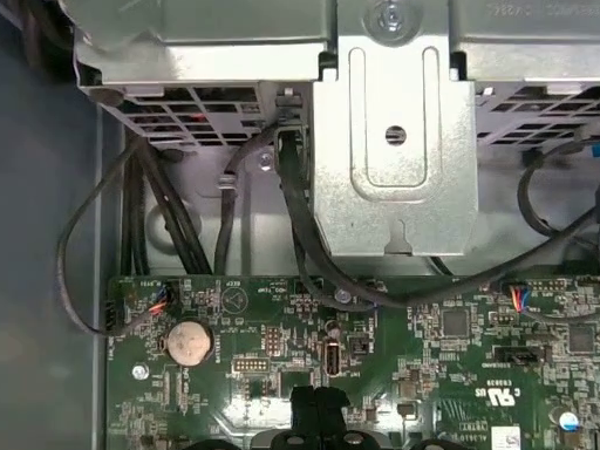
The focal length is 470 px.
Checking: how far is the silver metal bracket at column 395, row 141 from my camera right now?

5.5 inches

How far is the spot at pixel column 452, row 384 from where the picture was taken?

8.5 inches

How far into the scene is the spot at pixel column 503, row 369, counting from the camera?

8.5 inches

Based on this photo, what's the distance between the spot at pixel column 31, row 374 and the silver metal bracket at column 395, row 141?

5.7 inches

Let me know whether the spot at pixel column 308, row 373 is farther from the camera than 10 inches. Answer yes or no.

No

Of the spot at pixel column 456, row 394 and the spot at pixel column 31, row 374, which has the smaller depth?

The spot at pixel column 31, row 374

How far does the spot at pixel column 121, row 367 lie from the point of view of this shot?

8.4 inches

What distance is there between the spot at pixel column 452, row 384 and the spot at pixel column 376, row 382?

1.4 inches

